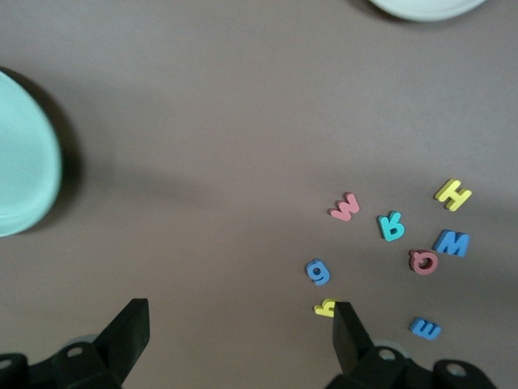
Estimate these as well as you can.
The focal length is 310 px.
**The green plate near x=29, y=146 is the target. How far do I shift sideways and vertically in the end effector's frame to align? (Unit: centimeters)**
left by 25.4, up by 10.4

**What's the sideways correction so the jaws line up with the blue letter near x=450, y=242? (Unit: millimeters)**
right by 255

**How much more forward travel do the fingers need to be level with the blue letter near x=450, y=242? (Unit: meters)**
0.240

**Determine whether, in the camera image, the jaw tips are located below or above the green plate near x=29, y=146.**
below

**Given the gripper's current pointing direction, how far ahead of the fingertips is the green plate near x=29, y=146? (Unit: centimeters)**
19.9

